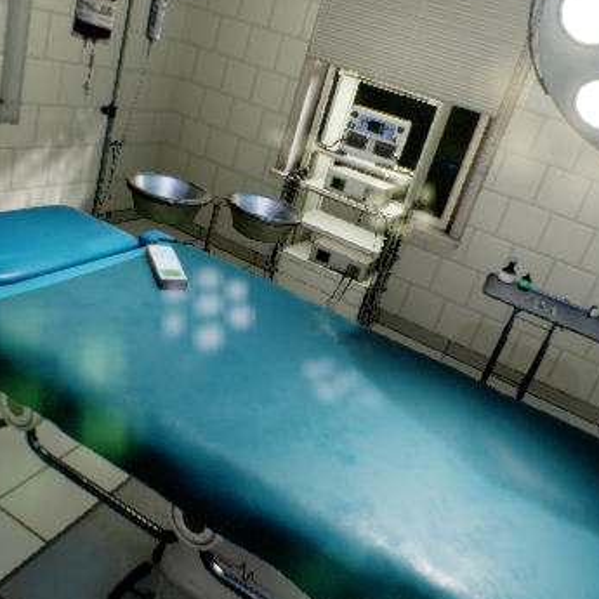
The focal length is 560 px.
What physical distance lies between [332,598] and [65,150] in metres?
3.19

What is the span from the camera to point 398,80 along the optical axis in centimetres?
329

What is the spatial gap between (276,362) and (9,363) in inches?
21.5

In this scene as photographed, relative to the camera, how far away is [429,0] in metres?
3.08

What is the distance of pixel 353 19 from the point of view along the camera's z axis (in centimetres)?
330

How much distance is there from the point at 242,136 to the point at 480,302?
199 centimetres

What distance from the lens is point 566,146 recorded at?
3043 millimetres

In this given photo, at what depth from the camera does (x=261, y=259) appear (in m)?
4.08

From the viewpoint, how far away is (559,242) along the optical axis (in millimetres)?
3206

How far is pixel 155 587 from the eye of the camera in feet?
5.07

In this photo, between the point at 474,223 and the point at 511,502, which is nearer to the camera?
the point at 511,502

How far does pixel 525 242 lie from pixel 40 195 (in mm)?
2943

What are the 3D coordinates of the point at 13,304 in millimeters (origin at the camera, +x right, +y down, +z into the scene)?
(-609, 4, 1214)

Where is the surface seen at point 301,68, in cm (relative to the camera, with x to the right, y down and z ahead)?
(2, -155, 357)

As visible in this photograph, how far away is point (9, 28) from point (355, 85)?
182cm

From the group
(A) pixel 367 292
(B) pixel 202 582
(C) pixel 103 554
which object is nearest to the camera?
(B) pixel 202 582

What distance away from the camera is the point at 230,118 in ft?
12.8

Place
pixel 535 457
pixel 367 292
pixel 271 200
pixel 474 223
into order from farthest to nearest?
pixel 474 223 → pixel 367 292 → pixel 271 200 → pixel 535 457

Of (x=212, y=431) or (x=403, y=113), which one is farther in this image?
(x=403, y=113)

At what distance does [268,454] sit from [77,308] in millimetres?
572

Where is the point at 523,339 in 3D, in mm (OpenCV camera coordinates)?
(1404, 233, 3460)

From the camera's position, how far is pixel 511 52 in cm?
298

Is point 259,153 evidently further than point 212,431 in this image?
Yes
